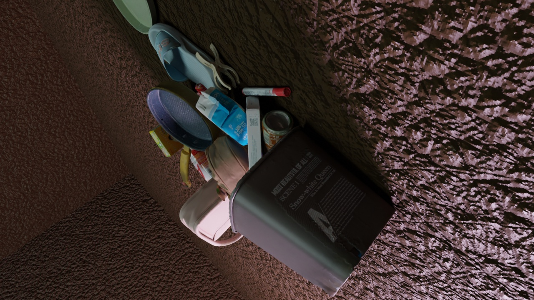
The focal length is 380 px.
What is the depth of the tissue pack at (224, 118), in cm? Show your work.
Edges: (195, 87), (247, 130)
Physical size across the line of sight ≈ 14.0 cm
Size in the image = sqrt((247 - 195)^2 + (130 - 87)^2) = 67 px
Depth = focal length * physical size / size in the image = 380 * 14.0 / 67 = 79.4 cm
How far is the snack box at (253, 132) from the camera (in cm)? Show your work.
Edges: (252, 96), (255, 163)
Physical size across the line of sight ≈ 13.1 cm
Size in the image = sqrt((255 - 252)^2 + (163 - 96)^2) = 67 px
Depth = focal length * physical size / size in the image = 380 * 13.1 / 67 = 74.3 cm
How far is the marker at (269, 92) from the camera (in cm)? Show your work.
Edges: (242, 91), (291, 91)
Physical size across the line of sight ≈ 9.1 cm
Size in the image = 291 - 242 = 49 px
Depth = focal length * physical size / size in the image = 380 * 9.1 / 49 = 70.6 cm
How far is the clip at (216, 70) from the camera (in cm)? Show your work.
Edges: (209, 46), (236, 86)
Physical size across the line of sight ≈ 9.6 cm
Size in the image = sqrt((236 - 209)^2 + (86 - 46)^2) = 48 px
Depth = focal length * physical size / size in the image = 380 * 9.6 / 48 = 76.0 cm
